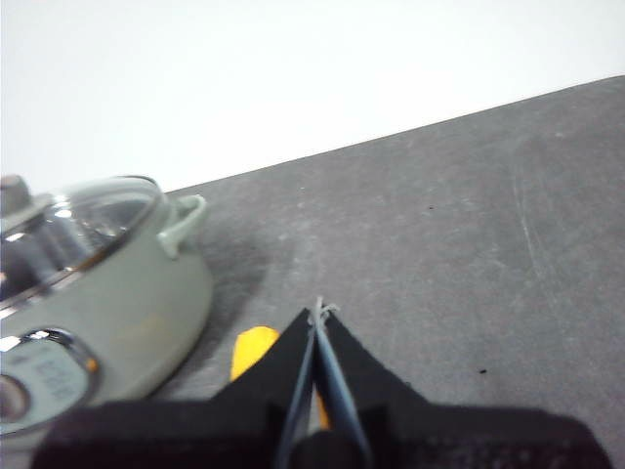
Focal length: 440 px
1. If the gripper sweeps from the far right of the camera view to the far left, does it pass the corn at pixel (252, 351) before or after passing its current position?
After.
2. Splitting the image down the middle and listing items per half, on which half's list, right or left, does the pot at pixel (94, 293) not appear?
Right.
